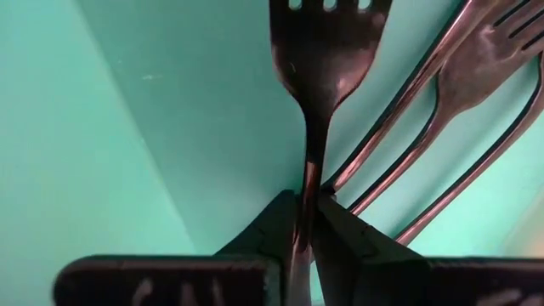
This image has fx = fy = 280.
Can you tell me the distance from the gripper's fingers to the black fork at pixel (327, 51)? About 6.0 cm
